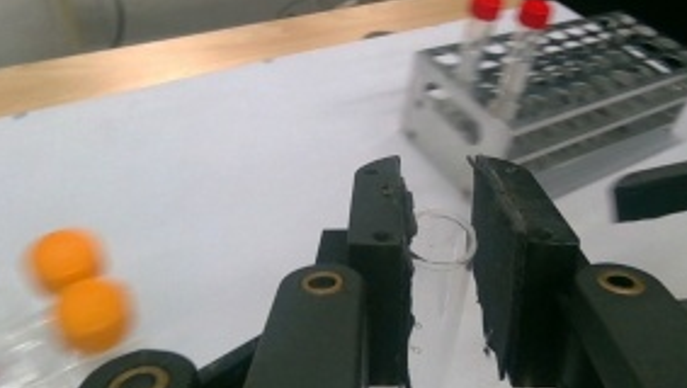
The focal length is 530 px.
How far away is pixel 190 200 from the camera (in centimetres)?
35.7

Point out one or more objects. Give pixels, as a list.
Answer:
- uncapped clear tube (438,301)

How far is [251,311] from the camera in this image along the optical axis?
0.301 metres

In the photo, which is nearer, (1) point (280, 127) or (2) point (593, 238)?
(2) point (593, 238)

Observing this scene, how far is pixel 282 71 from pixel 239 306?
0.246 meters

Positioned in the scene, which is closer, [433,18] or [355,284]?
[355,284]

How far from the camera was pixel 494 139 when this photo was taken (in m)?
0.335

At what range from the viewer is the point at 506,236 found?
3.35 inches

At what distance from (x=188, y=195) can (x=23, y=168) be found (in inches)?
4.33

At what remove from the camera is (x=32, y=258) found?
17.1 cm

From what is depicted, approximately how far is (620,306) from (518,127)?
0.277m

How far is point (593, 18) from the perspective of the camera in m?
0.455

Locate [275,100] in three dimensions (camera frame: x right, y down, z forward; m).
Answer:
(-0.055, -0.078, 0.445)

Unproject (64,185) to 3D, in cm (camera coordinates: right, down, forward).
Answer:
(-18.1, -0.6, 35.7)

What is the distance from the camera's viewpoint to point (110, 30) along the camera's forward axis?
1.661 metres

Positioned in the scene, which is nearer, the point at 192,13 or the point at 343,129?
the point at 343,129

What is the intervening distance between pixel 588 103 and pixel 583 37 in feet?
0.340

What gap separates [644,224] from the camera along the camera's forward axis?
0.378m
